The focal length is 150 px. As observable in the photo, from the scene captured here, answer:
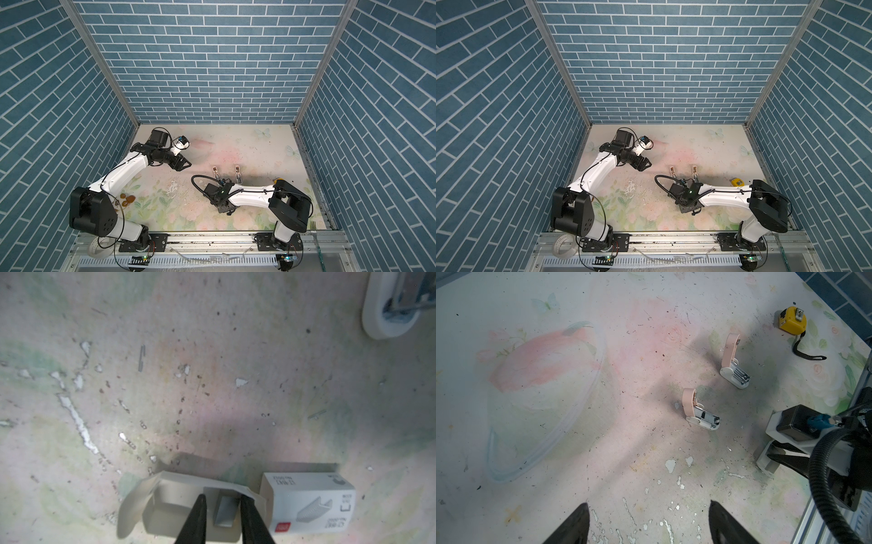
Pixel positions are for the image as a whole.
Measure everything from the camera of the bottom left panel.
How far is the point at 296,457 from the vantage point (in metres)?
0.100

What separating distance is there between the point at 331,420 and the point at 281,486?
0.050m

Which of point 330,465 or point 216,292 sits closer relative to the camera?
point 216,292

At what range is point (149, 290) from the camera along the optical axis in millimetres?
70

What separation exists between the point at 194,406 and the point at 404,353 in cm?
13.0

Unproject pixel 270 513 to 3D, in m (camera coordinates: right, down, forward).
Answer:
(0.027, 0.052, 0.086)

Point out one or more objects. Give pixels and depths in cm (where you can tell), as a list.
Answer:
- grey staples [225,511]: 8.9 cm
- small white cardboard tray [151,498]
- white sleeve [306,502]: 8.7 cm

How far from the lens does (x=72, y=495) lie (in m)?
0.087

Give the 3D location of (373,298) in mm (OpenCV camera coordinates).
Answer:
(77, -56, 79)

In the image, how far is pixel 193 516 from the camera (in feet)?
0.245

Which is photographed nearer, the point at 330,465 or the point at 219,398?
the point at 219,398

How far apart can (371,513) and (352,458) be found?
54 millimetres

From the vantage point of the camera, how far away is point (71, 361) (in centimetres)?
7.2

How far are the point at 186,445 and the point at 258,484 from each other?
0.053 metres

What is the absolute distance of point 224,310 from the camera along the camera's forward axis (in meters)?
0.076

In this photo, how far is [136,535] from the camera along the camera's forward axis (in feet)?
0.322

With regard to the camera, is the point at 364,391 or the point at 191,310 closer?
the point at 191,310

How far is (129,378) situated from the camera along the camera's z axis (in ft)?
0.254
